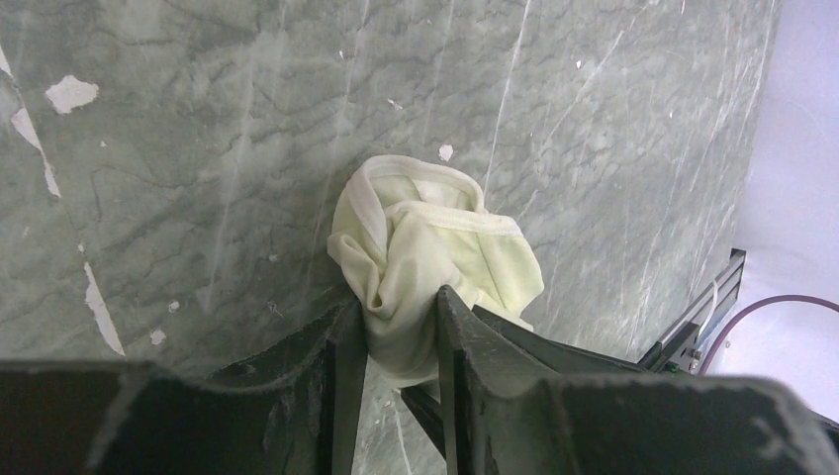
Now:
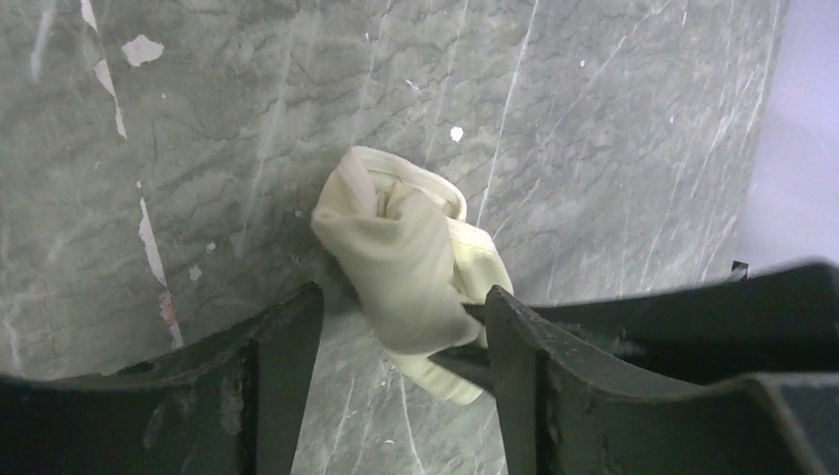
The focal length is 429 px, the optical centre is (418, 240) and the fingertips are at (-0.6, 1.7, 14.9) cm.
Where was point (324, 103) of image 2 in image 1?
[295, 134]
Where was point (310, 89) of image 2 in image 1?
[278, 120]
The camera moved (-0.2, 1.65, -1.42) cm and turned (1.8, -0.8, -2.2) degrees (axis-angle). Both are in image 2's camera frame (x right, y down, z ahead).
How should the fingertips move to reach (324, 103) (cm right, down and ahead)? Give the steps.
Match in image 1: (295, 134)
Lens distortion: small
With the camera's turn undone = (295, 134) rotated by (-1.8, 0.8, 2.2) degrees = (306, 144)
Parallax in y = 144 - 103 = 41 px
Pixels from centre = 144 - 240 = -96 px
Depth = (focal length × move down - pixels from centre × move ahead) / parallax = (429 × 1.65 - (-96) × (-1.42)) / 41 = (707.85 - 136.32) / 41 = 571.53 / 41 = 13.9 cm
Right of the camera = (x - centre x) × depth / focal length = (324 - 418) × 13.9 / 429 = -3.0 cm
Down from the camera = (y - centre y) × depth / focal length = (103 - 240) × 13.9 / 429 = -4.4 cm
From the fingertips = (right, down, depth) - fingertips = (-3.0, -4.4, 13.9) - (-0.6, 1.7, 14.9) = (-2.4, -6.1, -1.0) cm
Between the fingers? no
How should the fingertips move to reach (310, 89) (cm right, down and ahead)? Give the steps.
Match in image 1: (278, 120)
Lens distortion: small
With the camera's turn undone = (278, 120) rotated by (-1.8, 0.8, 2.2) degrees = (290, 130)
Parallax in y = 130 - 89 = 41 px
Pixels from centre = 130 - 240 = -110 px
Depth = (focal length × move down - pixels from centre × move ahead) / parallax = (429 × 1.65 - (-110) × (-1.42)) / 41 = (707.85 - 156.2) / 41 = 551.65 / 41 = 13.5 cm
Right of the camera = (x - centre x) × depth / focal length = (310 - 418) × 13.5 / 429 = -3.4 cm
Down from the camera = (y - centre y) × depth / focal length = (89 - 240) × 13.5 / 429 = -4.8 cm
From the fingertips = (right, down, depth) - fingertips = (-3.4, -4.8, 13.5) - (-0.6, 1.7, 14.9) = (-2.8, -6.5, -1.4) cm
Between the fingers? no
